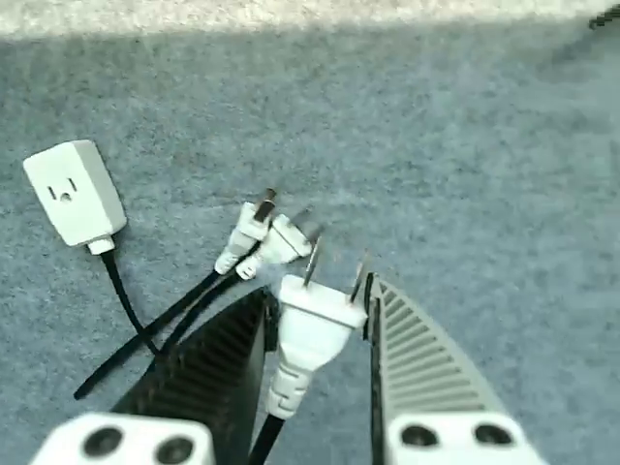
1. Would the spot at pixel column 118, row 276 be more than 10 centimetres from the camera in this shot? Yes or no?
yes
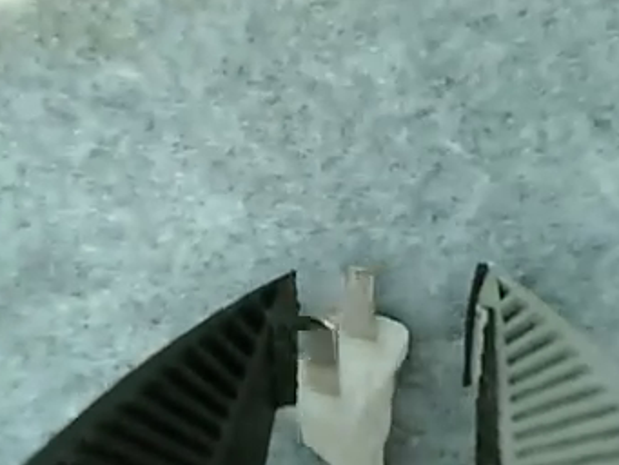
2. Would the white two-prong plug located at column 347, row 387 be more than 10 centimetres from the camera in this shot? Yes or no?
yes
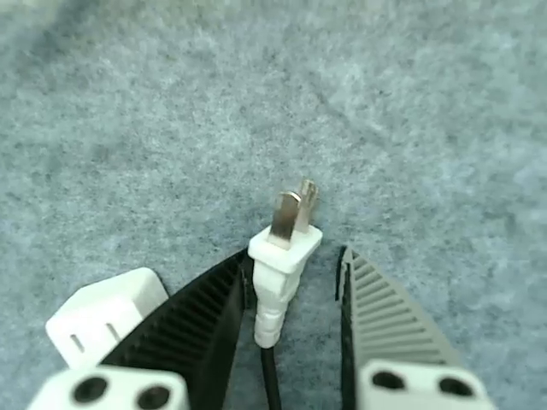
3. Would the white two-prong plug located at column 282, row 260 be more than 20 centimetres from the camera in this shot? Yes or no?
no
